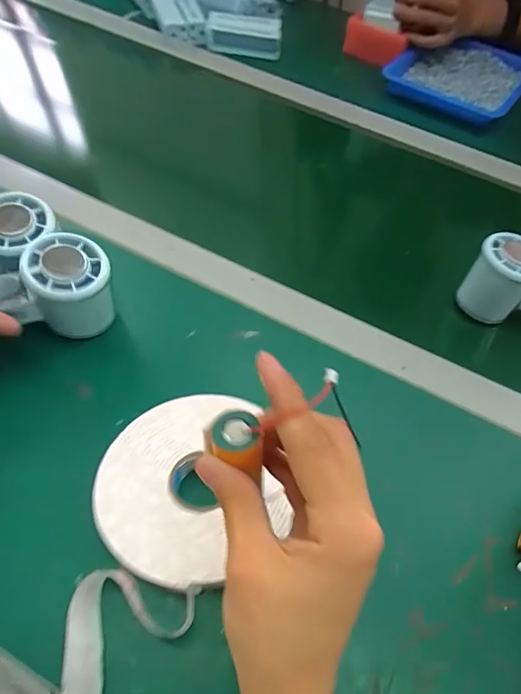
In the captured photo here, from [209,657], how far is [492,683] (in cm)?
16.7

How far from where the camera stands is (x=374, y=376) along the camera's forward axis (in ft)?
1.202

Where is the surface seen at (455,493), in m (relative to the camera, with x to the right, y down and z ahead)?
(0.142, 0.109, 0.305)

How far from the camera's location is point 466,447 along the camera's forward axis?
0.325 meters

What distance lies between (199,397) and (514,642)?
25.9 centimetres

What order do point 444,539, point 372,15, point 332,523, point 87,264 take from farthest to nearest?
point 372,15, point 87,264, point 444,539, point 332,523

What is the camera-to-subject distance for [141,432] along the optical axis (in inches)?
12.20

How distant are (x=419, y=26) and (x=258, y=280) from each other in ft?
1.648

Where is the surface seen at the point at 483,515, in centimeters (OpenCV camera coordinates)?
(15.8, 12.0, 29.2)

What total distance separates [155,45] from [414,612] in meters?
0.785

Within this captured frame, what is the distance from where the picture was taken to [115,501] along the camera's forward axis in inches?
10.94

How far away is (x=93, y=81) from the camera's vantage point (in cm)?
115.5

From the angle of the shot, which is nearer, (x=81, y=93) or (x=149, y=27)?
(x=149, y=27)

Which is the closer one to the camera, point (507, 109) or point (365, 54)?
point (507, 109)

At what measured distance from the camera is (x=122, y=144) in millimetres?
1275

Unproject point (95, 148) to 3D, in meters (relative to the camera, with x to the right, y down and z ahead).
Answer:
(-0.426, -0.497, 1.361)

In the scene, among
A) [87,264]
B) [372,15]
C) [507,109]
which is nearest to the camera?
[87,264]

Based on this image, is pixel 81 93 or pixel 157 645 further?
pixel 81 93

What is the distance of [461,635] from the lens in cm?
24.0

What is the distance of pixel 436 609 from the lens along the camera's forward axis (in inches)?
9.90

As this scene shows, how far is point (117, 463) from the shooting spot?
294 mm

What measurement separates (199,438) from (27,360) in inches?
6.08

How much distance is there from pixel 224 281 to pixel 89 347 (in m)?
0.137
